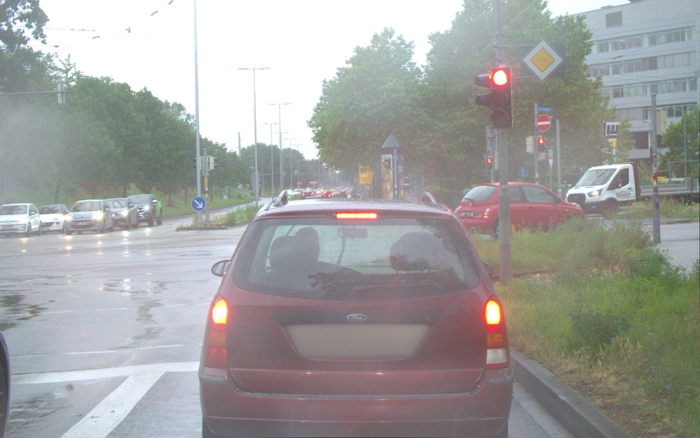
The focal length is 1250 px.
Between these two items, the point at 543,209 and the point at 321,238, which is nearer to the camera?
the point at 321,238

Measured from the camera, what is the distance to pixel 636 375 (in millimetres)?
8958

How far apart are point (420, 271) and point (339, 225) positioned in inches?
18.6

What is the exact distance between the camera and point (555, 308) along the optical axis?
40.2 ft

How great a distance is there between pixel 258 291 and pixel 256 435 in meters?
0.69

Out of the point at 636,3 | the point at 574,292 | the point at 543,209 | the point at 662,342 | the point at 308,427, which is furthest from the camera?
the point at 543,209

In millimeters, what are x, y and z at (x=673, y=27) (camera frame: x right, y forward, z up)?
(1850, 7087, 1056)

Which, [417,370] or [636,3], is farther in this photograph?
[636,3]

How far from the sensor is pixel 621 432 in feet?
23.1

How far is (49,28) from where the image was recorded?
214 ft

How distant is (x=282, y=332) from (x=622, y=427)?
2.46m

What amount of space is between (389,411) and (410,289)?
593 millimetres

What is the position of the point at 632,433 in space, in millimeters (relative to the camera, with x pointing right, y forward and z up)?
(1660, 7275, -1262)

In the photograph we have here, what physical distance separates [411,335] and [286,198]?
91 centimetres

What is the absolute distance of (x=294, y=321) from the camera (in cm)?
609

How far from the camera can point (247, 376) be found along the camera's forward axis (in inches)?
238

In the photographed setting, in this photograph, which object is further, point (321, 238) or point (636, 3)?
point (636, 3)

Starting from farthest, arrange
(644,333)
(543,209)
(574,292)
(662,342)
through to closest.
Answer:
(543,209) > (574,292) > (644,333) > (662,342)

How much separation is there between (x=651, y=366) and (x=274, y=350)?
385cm

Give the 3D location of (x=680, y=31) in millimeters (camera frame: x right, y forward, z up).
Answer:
(1875, 7033, 1024)

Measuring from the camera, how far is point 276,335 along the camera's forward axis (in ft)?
20.0

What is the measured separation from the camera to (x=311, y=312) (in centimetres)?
609

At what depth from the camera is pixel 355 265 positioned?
6.08 m
